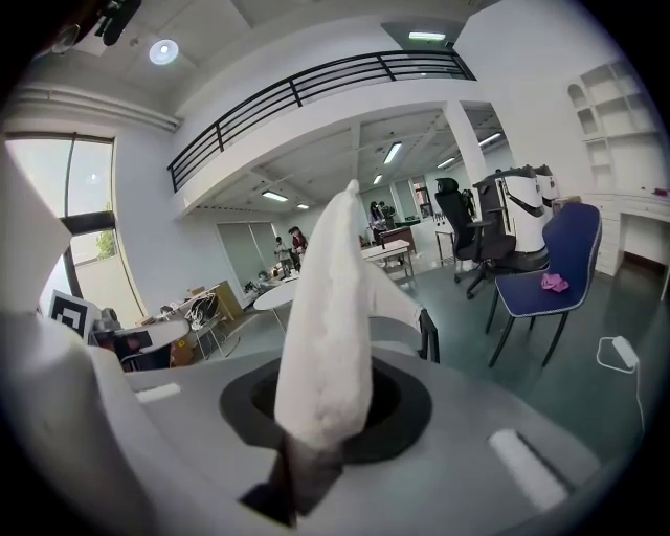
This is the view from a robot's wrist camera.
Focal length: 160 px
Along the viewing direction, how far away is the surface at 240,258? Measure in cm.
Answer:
The camera is 427cm from the surface at 240,258.
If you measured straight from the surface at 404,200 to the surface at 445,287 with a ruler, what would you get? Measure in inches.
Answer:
158in
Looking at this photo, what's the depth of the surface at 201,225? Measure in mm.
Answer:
I'd say 3072mm.
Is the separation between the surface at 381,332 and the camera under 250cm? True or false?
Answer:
true
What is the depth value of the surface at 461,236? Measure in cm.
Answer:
Approximately 122cm.
